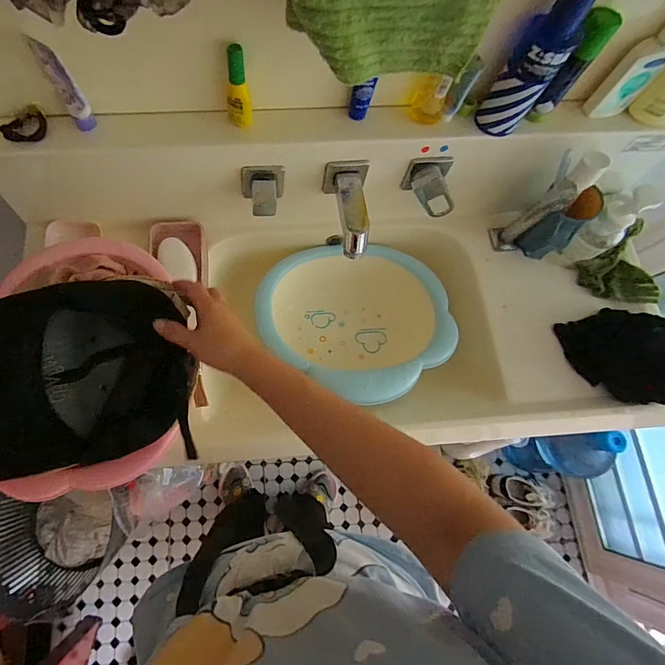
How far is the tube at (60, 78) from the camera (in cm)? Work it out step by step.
Edges: (30, 36), (91, 131)
Physical span ≈ 13.4 cm
Apparent span = √((91 − 30)² + (131 − 36)²) = 113 px
Focal length ≈ 390 px
Depth = focal length × physical span / apparent span = 390 × 13.4 / 113 = 46.2 cm
